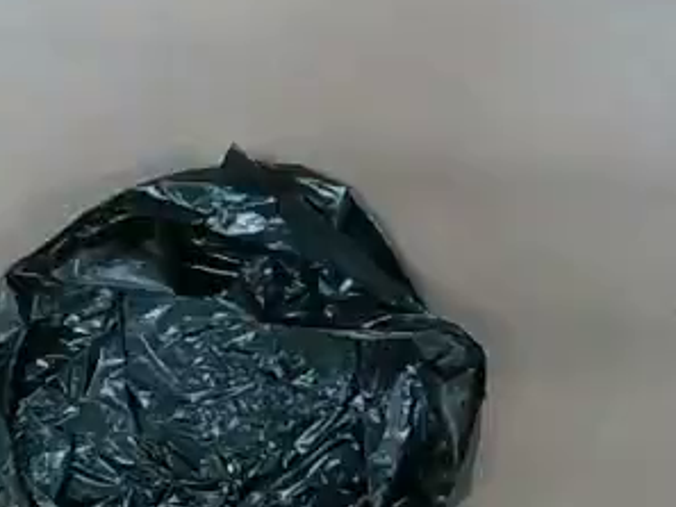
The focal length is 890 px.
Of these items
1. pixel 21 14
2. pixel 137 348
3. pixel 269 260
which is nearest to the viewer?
pixel 269 260

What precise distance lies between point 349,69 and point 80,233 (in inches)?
7.86

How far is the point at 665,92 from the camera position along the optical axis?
1.978 feet

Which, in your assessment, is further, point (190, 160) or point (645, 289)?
point (645, 289)

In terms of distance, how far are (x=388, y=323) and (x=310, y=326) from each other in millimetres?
46

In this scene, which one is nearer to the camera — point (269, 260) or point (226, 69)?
point (269, 260)

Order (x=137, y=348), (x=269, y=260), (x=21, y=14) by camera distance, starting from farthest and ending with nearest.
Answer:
1. (x=137, y=348)
2. (x=21, y=14)
3. (x=269, y=260)

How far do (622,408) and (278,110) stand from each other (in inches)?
13.03

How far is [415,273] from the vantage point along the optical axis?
2.007 feet

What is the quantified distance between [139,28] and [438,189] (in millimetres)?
219

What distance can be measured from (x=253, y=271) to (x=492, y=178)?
18.9 cm

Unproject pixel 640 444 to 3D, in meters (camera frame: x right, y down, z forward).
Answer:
(0.226, 0.144, 0.656)

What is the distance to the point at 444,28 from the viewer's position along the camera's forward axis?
57.9 centimetres

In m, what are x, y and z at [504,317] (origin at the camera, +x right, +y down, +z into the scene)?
(0.117, 0.046, 0.625)

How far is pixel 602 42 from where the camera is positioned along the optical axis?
592 mm

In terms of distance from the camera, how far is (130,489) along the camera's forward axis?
615 millimetres

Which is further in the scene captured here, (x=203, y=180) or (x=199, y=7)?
(x=199, y=7)

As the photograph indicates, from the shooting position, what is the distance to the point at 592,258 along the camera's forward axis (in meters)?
0.623

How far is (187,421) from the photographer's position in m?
0.607

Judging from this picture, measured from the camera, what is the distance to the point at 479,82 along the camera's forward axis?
58.9 centimetres

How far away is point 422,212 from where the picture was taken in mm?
603

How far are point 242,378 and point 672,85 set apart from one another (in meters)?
0.352

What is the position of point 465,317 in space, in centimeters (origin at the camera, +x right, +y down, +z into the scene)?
(8.9, 4.5, 62.2)
